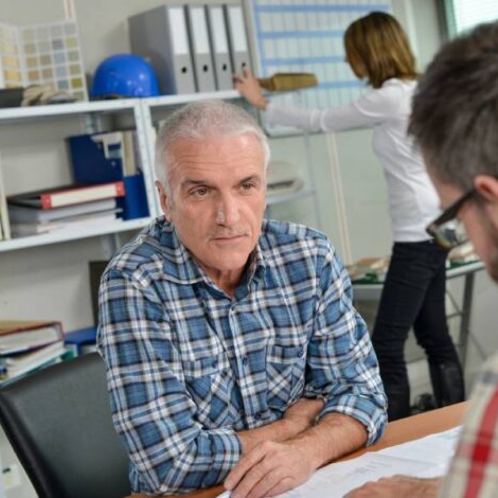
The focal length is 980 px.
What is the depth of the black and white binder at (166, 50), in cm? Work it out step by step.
Edges: (155, 7), (168, 95)
True size: about 32.6 cm
Size in pixels = sqrt((168 - 155)^2 + (95 - 7)^2) = 89 px
Distance = focal length * true size / size in pixels = 980 * 32.6 / 89 = 359.0 cm
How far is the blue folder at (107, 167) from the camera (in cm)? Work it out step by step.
Edges: (109, 131), (123, 219)
True size: about 32.0 cm
Size in pixels = sqrt((123 - 109)^2 + (219 - 131)^2) = 89 px
Distance = focal length * true size / size in pixels = 980 * 32.0 / 89 = 352.4 cm
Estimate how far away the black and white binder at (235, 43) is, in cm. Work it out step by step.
Edges: (230, 4), (239, 72)
True size: about 26.2 cm
Size in pixels = sqrt((239 - 230)^2 + (72 - 4)^2) = 69 px
Distance = focal length * true size / size in pixels = 980 * 26.2 / 69 = 372.1 cm
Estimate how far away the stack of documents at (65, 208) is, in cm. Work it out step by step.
Edges: (8, 214), (124, 195)
True size: about 39.5 cm
Size in pixels = sqrt((124 - 8)^2 + (214 - 195)^2) = 118 px
Distance = focal length * true size / size in pixels = 980 * 39.5 / 118 = 328.1 cm
